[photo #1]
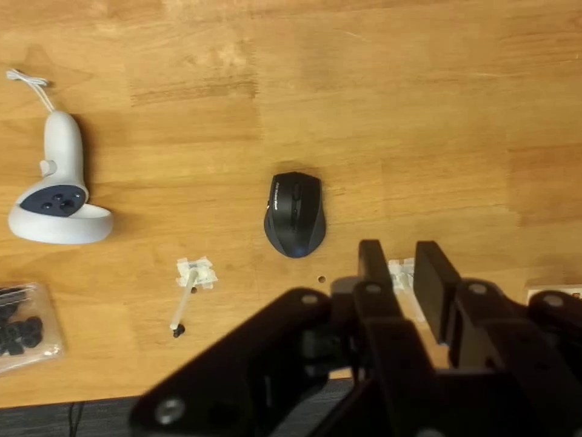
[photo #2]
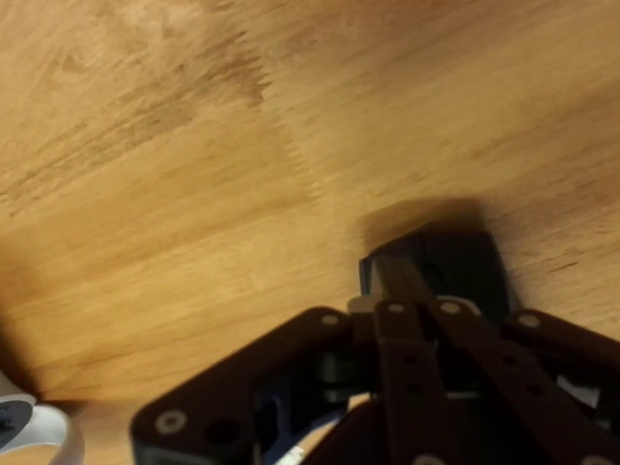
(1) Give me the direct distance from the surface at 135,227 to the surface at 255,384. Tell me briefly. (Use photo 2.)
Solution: roughly 136 mm
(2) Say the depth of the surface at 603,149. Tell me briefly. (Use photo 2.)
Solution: Approximately 175 mm.
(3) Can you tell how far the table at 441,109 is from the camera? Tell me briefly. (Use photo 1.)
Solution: Estimated at 475 mm.
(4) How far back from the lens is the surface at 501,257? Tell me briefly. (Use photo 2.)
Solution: Somewhere near 201 mm.
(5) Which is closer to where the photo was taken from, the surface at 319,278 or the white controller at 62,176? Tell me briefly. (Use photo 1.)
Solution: Looks like the white controller at 62,176.
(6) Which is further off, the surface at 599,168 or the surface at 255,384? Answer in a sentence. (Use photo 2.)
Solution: The surface at 599,168 is more distant.
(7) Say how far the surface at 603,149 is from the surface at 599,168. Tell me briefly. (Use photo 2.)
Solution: roughly 7 mm
